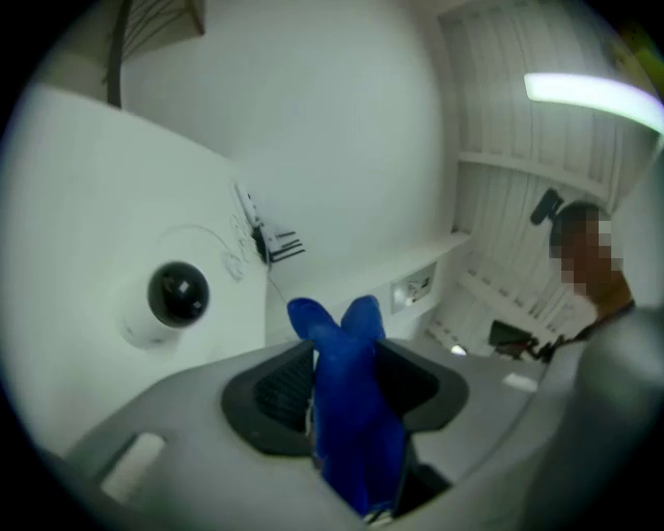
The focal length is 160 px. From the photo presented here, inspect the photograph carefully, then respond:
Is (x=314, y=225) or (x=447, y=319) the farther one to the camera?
(x=447, y=319)

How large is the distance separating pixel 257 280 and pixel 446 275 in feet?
5.954

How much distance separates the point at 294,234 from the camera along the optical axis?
3.273ft

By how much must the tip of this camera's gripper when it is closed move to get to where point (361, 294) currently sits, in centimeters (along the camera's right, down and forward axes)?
(18.2, 18.1, 105.1)

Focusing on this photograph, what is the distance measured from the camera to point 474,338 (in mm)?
1815

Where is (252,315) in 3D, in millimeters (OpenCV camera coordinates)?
(-244, 153, 409)

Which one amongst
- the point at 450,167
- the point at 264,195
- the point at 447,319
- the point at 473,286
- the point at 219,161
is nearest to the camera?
the point at 219,161

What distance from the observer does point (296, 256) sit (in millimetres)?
1066

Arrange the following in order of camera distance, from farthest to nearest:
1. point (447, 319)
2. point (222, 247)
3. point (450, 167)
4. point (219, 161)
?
point (447, 319), point (450, 167), point (219, 161), point (222, 247)

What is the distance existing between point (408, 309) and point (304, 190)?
149.5 centimetres

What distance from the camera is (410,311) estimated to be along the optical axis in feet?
5.202

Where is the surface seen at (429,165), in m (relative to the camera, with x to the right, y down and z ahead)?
(0.763, -0.811, 1.053)

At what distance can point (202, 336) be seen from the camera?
0.194 m

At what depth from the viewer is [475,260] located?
1.516 m

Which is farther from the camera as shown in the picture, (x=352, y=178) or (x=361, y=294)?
(x=361, y=294)

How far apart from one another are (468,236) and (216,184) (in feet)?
7.068

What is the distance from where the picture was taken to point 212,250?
0.325 m

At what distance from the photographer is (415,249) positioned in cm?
143.5

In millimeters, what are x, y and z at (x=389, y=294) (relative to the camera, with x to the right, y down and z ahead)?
(454, 264, 1283)

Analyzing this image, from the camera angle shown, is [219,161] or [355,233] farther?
[355,233]

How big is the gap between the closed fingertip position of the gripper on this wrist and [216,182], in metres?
0.650

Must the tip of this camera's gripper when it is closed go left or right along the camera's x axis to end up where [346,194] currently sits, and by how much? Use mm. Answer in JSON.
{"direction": "right", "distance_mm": 55}

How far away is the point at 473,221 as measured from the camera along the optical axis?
1373 millimetres

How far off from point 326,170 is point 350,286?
0.854m

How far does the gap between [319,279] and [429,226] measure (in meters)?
1.159

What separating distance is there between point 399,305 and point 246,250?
1.387 meters

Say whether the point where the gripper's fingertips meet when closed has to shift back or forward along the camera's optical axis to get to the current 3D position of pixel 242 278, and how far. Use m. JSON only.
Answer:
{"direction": "forward", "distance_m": 0.333}
